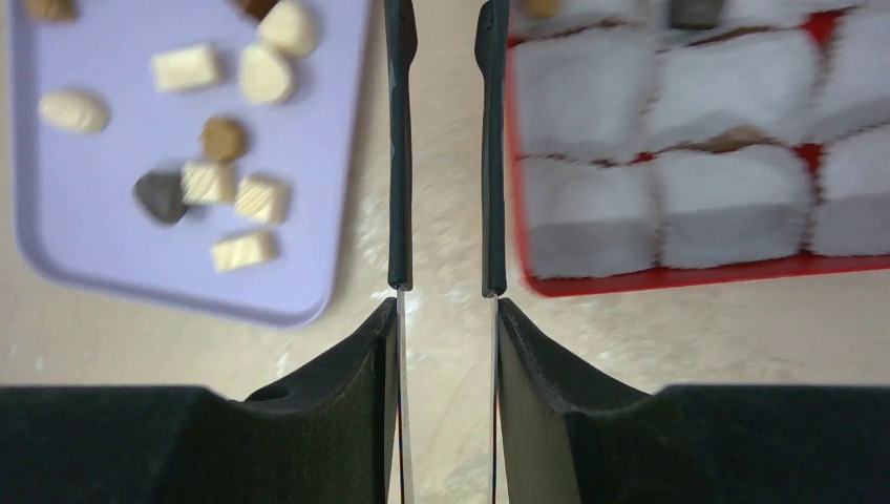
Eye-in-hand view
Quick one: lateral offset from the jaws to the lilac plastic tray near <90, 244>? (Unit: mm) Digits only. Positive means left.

248

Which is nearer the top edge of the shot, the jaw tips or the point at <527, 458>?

the jaw tips

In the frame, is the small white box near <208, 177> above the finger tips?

yes

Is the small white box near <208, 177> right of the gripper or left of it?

left

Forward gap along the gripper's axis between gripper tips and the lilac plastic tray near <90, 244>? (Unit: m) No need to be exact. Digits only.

0.12

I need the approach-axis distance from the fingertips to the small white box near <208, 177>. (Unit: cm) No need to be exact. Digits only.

13

